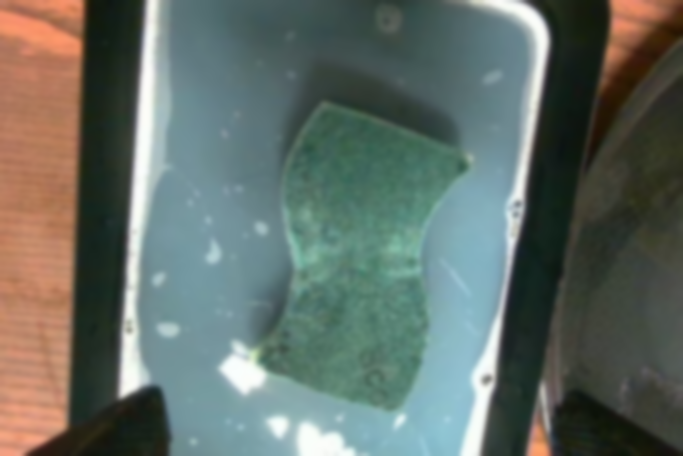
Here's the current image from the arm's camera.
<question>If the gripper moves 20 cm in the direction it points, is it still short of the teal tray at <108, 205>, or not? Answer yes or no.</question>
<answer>No</answer>
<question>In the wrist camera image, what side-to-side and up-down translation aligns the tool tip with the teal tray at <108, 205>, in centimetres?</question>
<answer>left 10.0; up 0.7</answer>
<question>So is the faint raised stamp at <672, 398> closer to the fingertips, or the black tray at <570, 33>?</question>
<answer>black tray</answer>
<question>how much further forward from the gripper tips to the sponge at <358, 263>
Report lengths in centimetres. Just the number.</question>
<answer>10.0</answer>
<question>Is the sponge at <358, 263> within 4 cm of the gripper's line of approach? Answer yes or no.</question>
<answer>Yes</answer>
